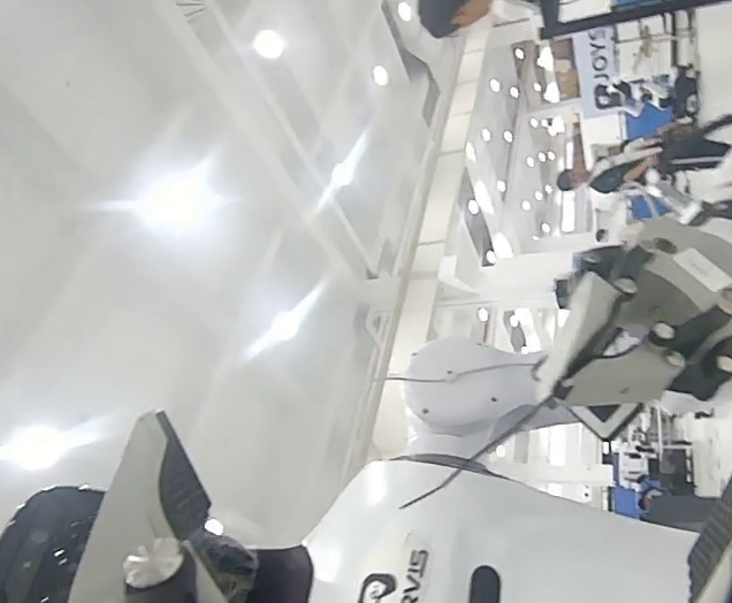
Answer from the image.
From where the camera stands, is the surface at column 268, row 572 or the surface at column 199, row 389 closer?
surface at column 268, row 572
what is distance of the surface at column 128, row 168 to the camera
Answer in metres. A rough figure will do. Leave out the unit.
4.7
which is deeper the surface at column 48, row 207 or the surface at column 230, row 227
surface at column 230, row 227
